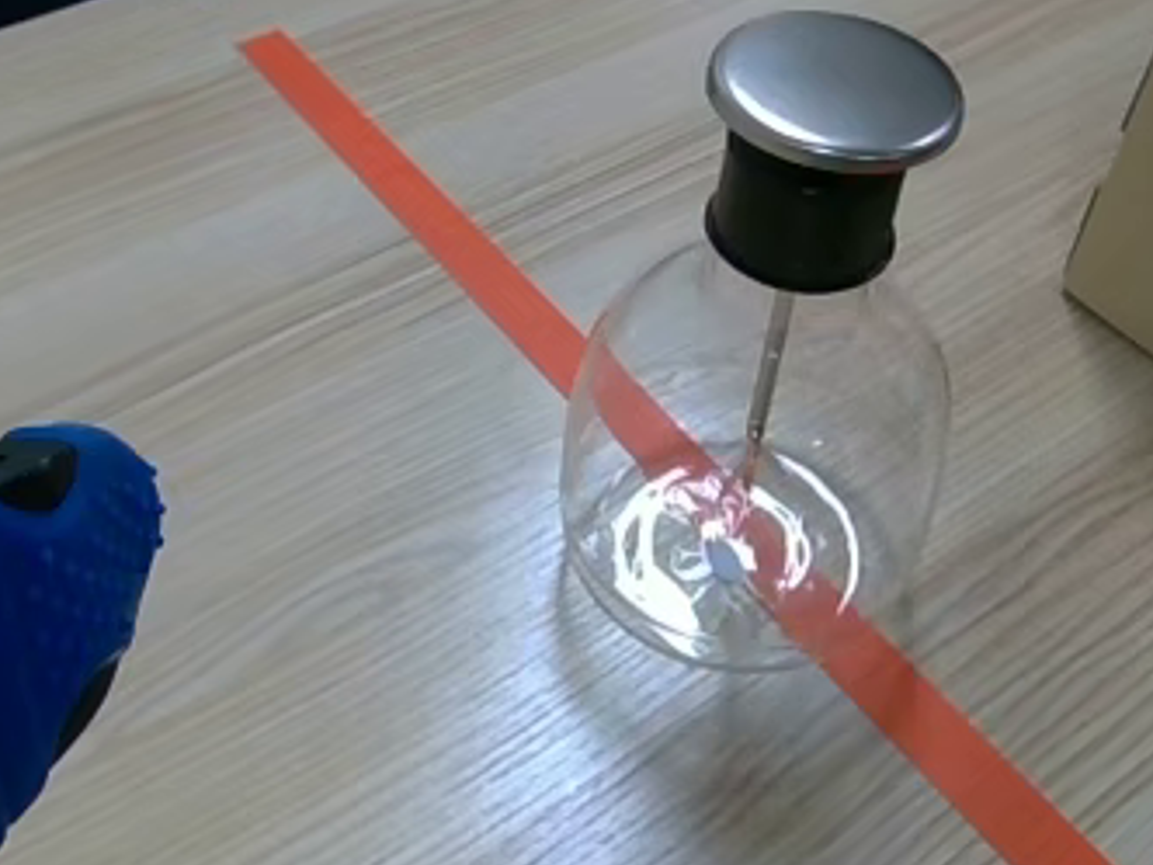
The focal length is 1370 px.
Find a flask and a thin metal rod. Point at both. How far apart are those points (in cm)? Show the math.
Flask: pixel (762, 397), depth ~ 29.8 cm
Thin metal rod: pixel (783, 303), depth ~ 28.4 cm
Gap in the image plane ~ 1.9 cm
Depth gap = 29.8 - 28.4 = 1.4 cm
Total distance = sqrt(gap in the image plane**2 + depth gap**2) = sqrt(1.9**2 + 1.4**2) = 2.4 cm
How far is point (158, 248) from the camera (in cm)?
44.9
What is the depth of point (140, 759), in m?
0.332
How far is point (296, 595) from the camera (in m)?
0.363
